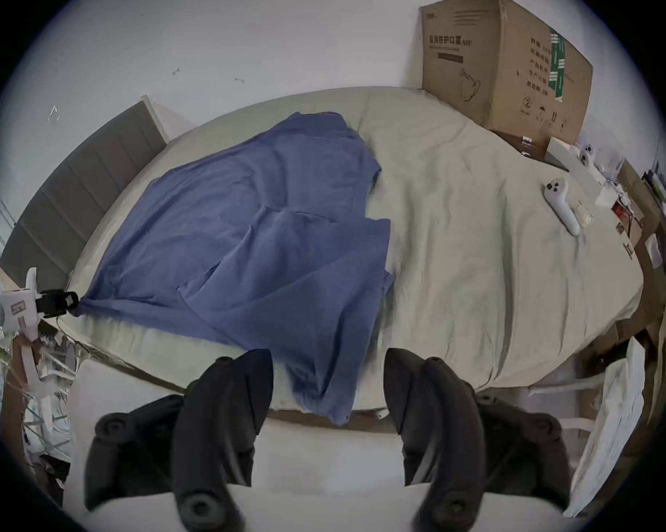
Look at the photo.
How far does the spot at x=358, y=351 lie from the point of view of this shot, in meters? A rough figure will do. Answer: About 0.15 m.
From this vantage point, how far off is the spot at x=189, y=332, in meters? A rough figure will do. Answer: Approximately 0.18 m.
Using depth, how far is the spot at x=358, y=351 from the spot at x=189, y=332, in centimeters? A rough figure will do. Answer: 18 cm or so.
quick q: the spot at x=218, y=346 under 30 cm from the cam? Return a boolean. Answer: True
